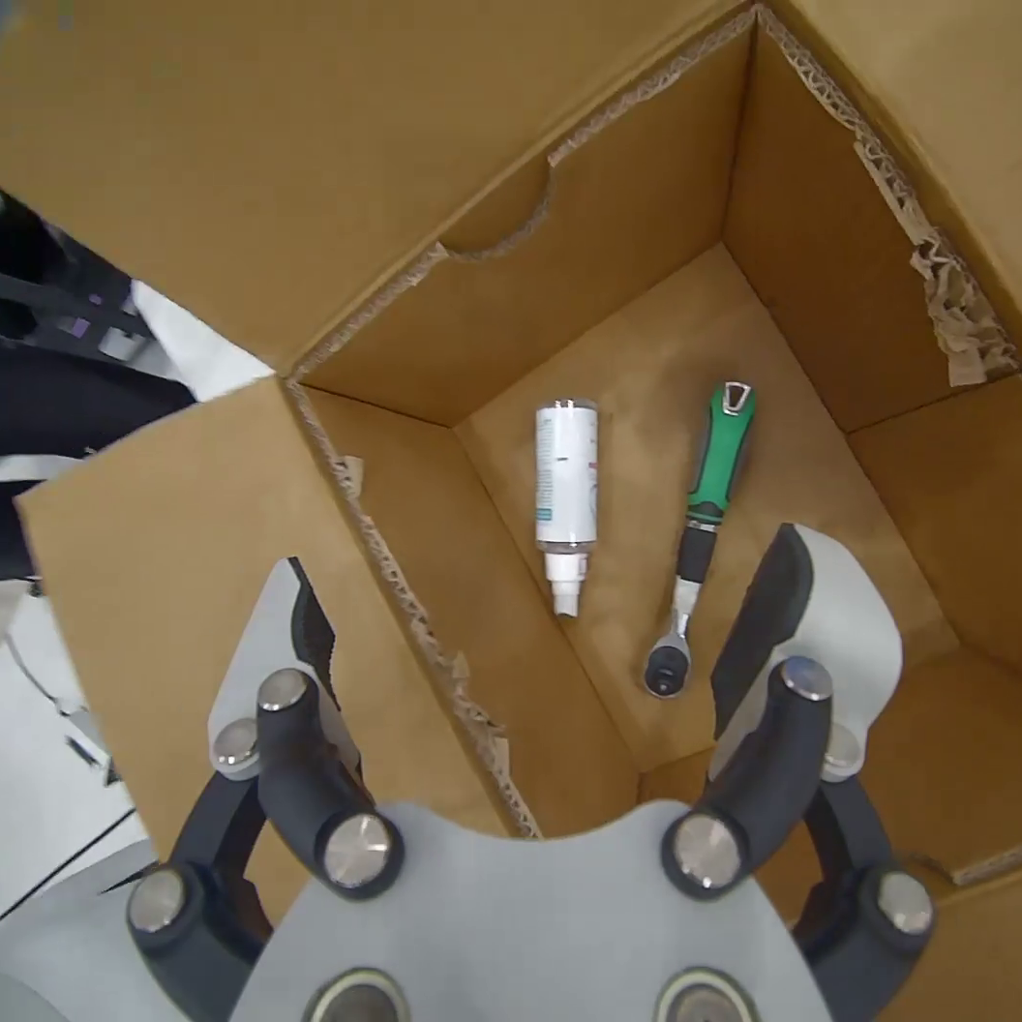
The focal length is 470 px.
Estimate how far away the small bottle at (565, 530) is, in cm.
30.9
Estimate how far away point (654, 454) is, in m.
0.313
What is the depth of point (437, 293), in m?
0.214
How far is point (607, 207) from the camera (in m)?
0.218
